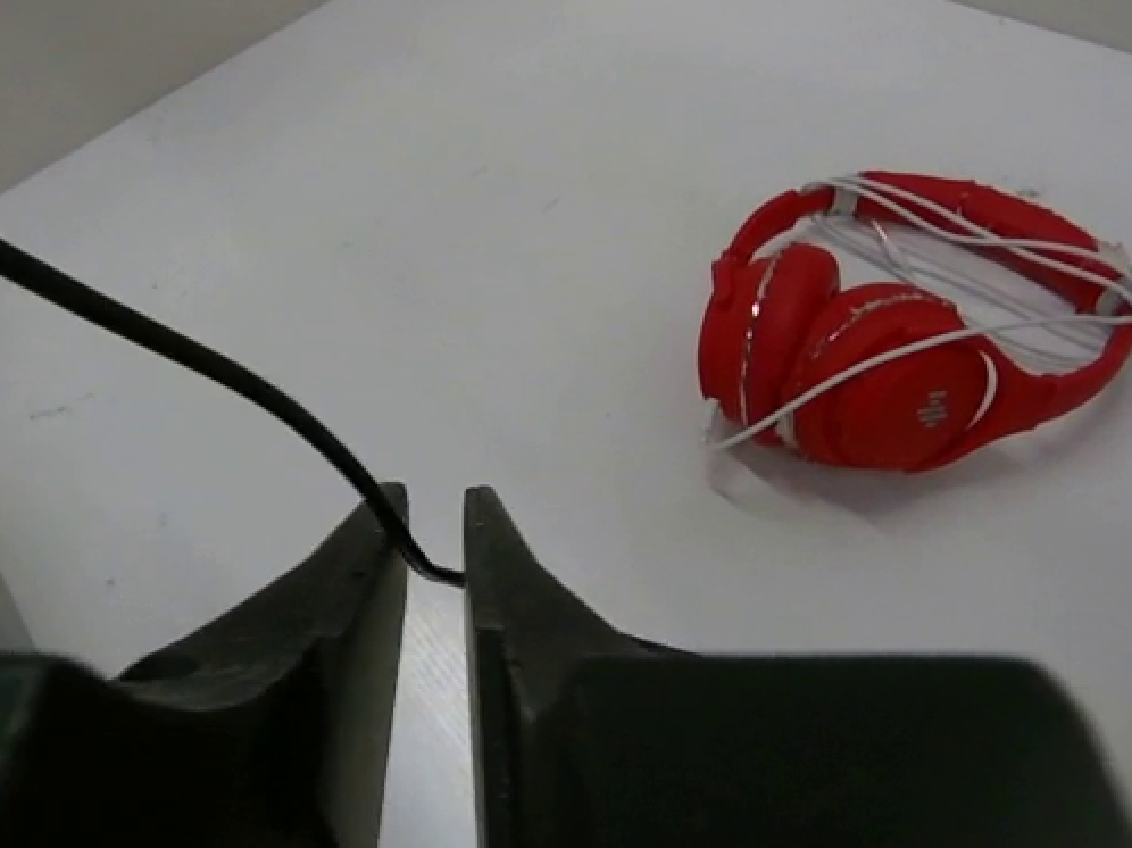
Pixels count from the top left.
The estimated width of the headphones @ <869, 376> is 17.8cm.
